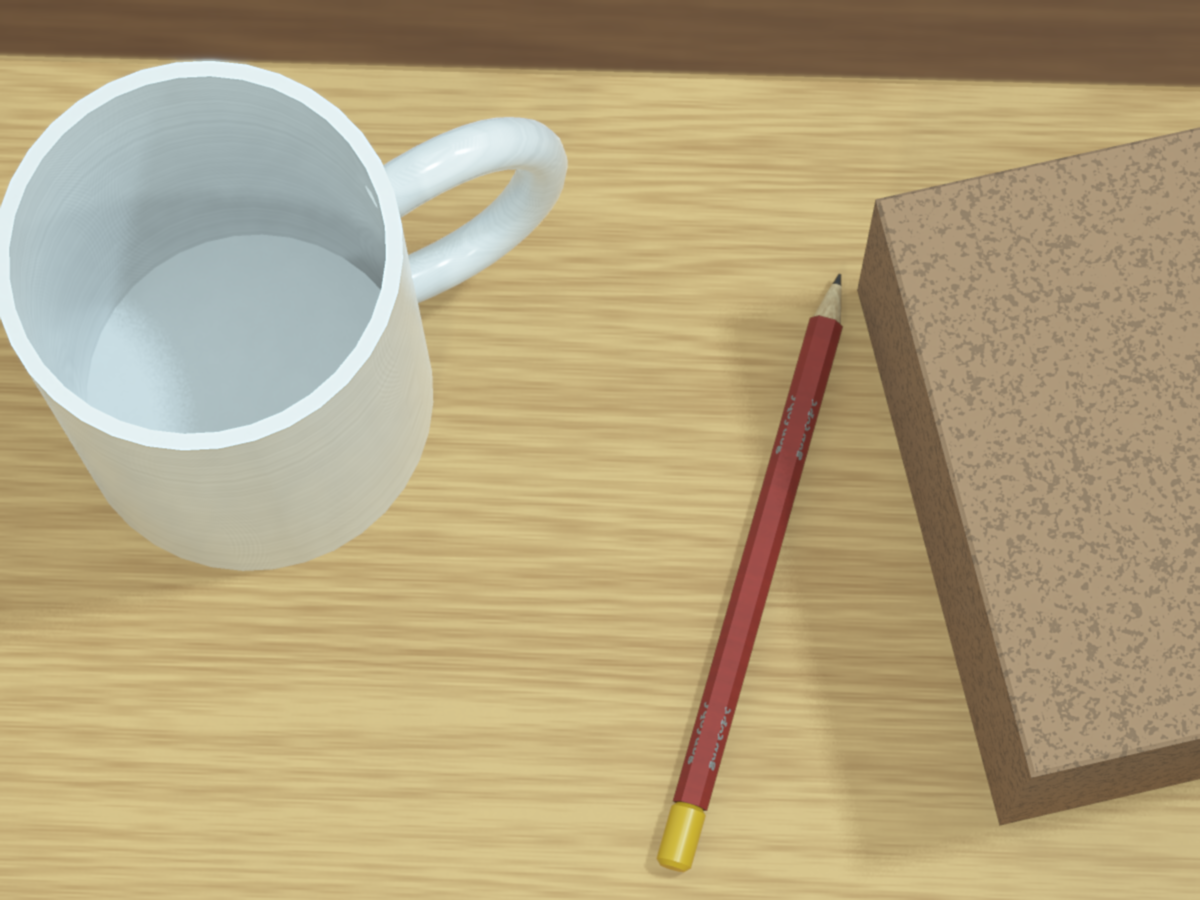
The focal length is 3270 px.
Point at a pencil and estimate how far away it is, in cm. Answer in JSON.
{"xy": [752, 585], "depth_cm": 65.9}
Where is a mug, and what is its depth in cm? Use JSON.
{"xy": [244, 300], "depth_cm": 67.9}
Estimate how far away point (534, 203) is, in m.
0.644
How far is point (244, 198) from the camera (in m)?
0.662
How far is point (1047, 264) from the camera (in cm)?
62.4
